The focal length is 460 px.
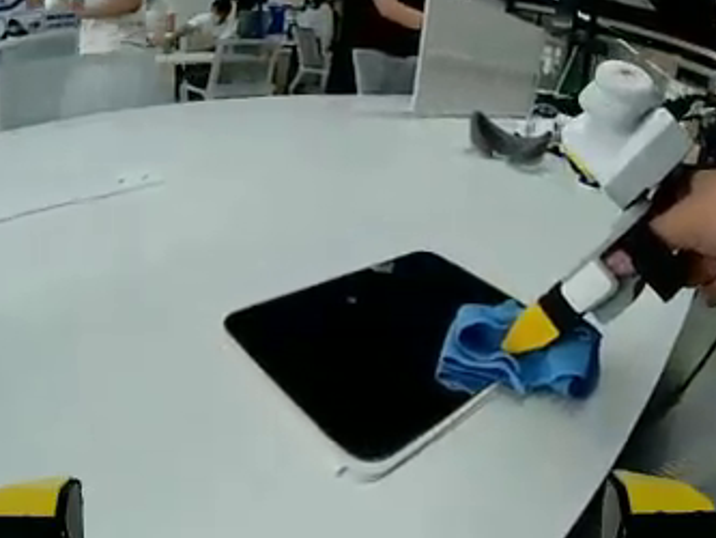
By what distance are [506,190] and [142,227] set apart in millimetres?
591

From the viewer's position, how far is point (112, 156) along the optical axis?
73.5 cm

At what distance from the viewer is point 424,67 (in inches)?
45.01

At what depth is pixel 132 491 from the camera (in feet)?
0.646

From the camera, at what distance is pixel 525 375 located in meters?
0.296

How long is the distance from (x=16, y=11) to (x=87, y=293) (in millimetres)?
5543

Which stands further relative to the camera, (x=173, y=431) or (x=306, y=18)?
(x=306, y=18)

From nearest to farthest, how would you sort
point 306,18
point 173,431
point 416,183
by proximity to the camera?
point 173,431 → point 416,183 → point 306,18

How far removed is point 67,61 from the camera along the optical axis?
38.26 inches

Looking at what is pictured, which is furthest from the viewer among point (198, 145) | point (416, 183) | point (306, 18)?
point (306, 18)

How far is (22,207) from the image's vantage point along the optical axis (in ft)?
1.646

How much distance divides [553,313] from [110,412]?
285mm

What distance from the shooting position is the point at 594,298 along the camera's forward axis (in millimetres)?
239

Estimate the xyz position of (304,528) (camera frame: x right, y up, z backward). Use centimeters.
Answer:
(-2.6, -12.7, -19.8)

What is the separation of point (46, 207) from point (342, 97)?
120.4 cm

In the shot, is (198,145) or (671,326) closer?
(671,326)

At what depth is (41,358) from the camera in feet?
0.882

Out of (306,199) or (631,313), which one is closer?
(631,313)

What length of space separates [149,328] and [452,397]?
0.749 ft

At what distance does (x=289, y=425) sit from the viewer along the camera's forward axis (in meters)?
0.258

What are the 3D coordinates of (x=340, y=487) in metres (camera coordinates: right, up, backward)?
(-0.008, -0.116, -0.223)

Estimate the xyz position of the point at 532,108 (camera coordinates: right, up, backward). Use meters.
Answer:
(0.647, 0.600, -1.533)

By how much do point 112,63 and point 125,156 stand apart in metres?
0.549
